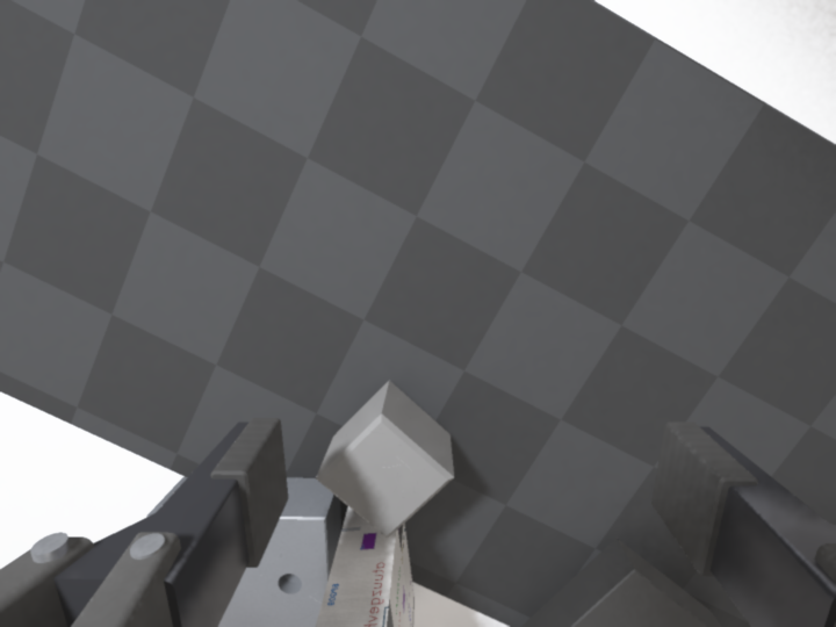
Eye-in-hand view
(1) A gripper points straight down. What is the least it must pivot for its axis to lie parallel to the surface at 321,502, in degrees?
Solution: 0
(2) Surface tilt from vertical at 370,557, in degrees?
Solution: 0
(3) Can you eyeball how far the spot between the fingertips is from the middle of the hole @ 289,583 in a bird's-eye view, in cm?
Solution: 8
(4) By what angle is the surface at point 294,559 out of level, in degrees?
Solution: 0
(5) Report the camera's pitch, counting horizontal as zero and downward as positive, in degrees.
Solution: 78
